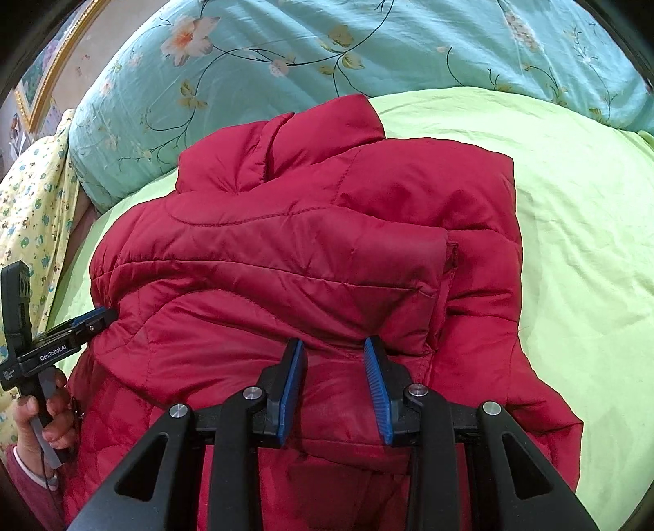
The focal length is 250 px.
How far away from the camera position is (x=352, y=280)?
0.100 metres

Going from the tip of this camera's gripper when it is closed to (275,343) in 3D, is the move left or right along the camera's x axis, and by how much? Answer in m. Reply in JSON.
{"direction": "left", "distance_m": 0.027}

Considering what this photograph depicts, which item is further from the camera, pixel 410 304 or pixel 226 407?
pixel 410 304

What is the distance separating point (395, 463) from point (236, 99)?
1.427 feet

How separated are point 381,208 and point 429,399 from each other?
86 millimetres

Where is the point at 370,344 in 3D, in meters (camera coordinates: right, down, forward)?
(0.016, 0.027, 0.100)

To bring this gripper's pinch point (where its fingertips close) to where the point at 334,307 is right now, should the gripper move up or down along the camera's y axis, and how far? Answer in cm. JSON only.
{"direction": "up", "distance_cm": 2.5}

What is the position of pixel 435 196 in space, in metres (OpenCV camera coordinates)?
(0.047, -0.038, 0.104)

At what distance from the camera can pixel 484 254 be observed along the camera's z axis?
9.4 cm

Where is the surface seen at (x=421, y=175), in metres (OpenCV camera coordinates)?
(0.043, -0.050, 0.109)

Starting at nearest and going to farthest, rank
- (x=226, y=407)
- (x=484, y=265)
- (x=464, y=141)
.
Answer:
(x=226, y=407)
(x=484, y=265)
(x=464, y=141)

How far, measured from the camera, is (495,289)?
9.1 centimetres

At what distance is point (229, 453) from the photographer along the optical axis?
0.157 ft

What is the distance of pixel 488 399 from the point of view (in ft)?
0.235

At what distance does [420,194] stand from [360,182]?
0.033 metres

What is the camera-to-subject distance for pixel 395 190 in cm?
11.2

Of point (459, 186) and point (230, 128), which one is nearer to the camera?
point (459, 186)

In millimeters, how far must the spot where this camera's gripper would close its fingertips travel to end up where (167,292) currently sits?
105

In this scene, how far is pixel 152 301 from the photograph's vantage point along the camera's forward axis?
0.132 m

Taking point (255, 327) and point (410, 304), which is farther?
point (255, 327)

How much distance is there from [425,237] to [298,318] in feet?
0.209

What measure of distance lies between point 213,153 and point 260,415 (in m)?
0.272

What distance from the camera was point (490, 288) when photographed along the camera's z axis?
0.300 feet

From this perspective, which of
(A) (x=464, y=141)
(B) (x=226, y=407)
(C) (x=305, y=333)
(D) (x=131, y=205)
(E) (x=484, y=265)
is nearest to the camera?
(B) (x=226, y=407)

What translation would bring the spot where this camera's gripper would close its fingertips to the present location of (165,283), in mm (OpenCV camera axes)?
(-103, -34, 2)

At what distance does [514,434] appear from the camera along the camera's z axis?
4.8cm

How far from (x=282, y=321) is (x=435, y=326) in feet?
0.223
